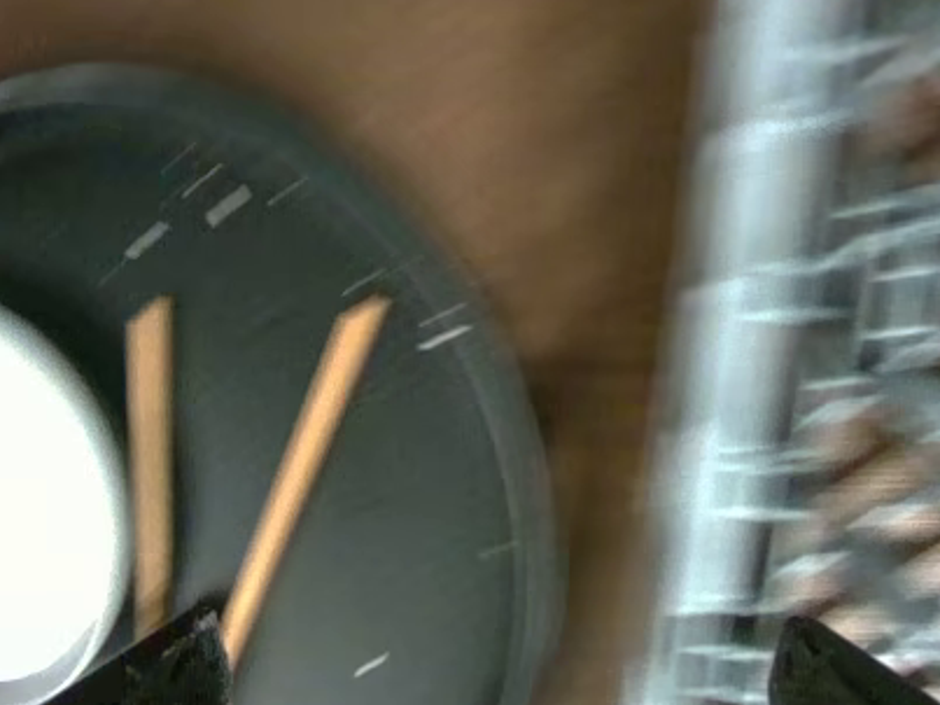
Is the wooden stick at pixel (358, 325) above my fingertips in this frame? yes
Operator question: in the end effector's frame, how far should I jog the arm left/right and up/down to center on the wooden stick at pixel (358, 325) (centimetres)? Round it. left by 5cm and down by 3cm
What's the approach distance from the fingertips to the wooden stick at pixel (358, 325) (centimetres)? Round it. ~20cm
